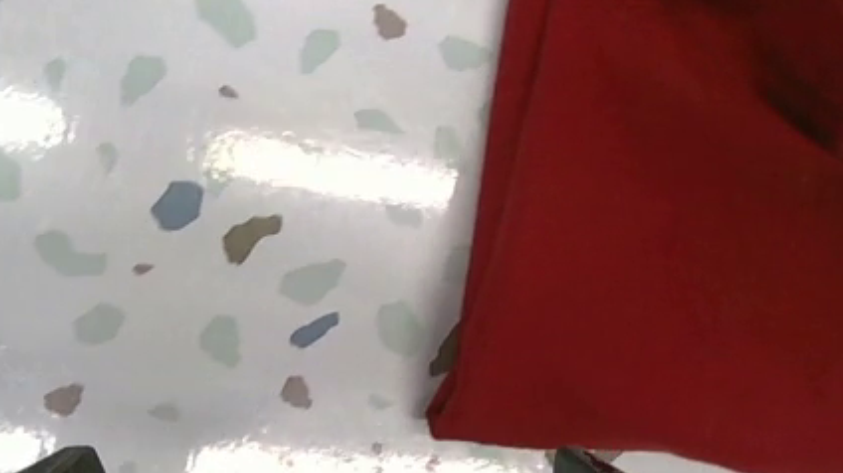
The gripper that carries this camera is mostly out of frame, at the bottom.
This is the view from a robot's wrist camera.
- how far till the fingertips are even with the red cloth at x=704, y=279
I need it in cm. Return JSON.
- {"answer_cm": 9.5}
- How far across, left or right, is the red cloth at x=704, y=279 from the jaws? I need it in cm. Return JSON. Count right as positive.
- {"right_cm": 11.6}
